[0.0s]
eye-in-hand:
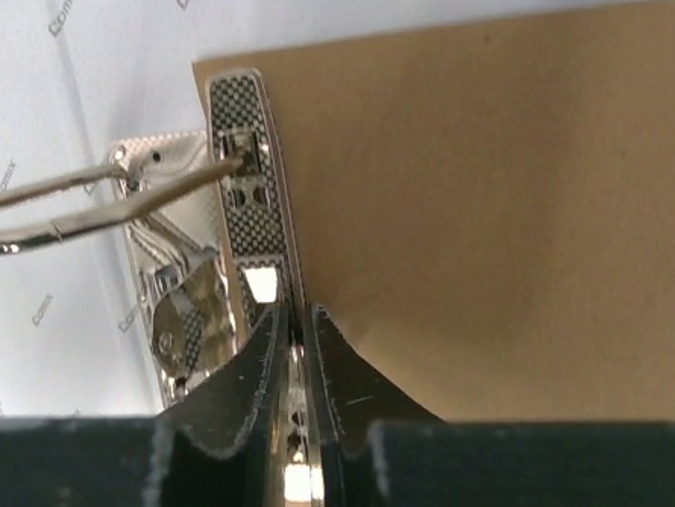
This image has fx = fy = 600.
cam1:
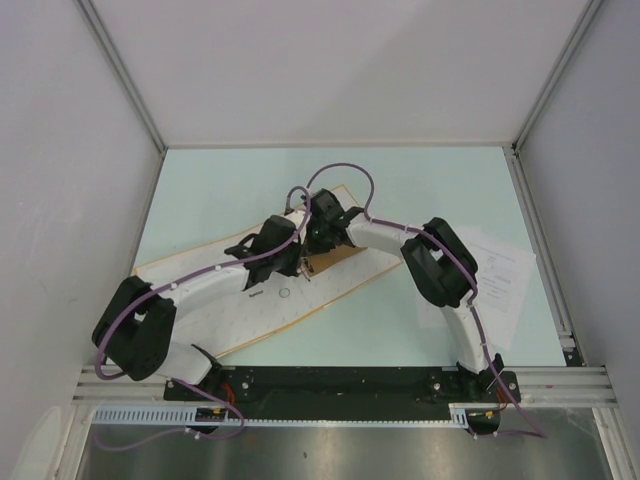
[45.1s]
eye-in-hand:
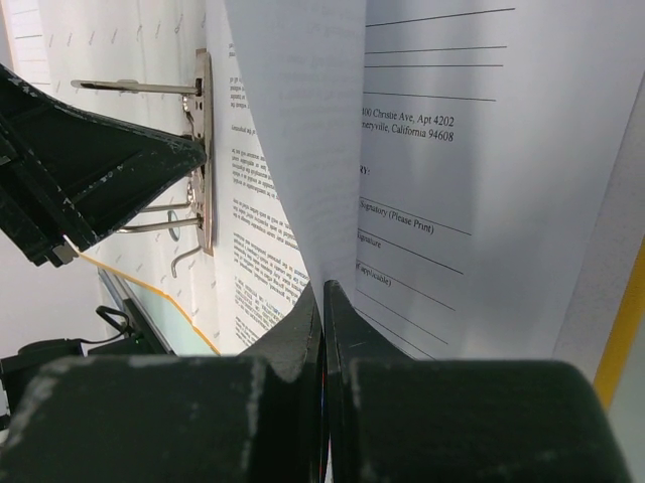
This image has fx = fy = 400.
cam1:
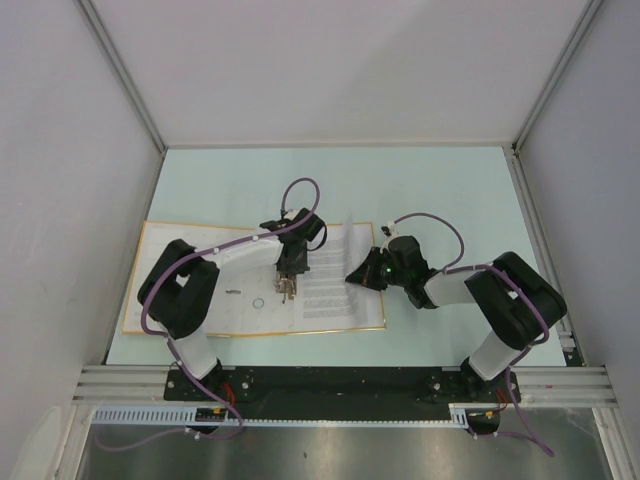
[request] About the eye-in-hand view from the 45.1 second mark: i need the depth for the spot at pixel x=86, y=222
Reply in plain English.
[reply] Roughly 7.3 inches.
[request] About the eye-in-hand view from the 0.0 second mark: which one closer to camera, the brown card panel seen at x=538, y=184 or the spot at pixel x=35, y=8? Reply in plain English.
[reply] The nearer one is the brown card panel seen at x=538, y=184.
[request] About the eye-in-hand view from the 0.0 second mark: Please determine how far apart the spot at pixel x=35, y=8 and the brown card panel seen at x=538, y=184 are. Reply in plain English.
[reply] 5.2 inches or so.
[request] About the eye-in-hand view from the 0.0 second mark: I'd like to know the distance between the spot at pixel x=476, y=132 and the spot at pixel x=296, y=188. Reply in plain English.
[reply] Close to 1.7 inches.
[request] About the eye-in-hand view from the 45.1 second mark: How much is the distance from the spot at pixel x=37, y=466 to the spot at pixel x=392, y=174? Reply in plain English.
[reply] It's about 5.1 inches.
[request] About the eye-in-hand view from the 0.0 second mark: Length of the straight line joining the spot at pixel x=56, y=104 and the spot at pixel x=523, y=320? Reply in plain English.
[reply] Around 5.3 inches.
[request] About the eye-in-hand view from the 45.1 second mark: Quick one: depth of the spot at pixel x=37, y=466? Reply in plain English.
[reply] Its depth is about 1.1 inches.
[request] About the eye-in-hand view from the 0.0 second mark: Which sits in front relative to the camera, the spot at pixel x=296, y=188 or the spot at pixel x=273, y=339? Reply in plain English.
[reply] That's the spot at pixel x=273, y=339.
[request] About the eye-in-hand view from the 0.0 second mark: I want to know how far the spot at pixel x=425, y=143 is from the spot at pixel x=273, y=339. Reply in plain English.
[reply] I get 2.1 inches.
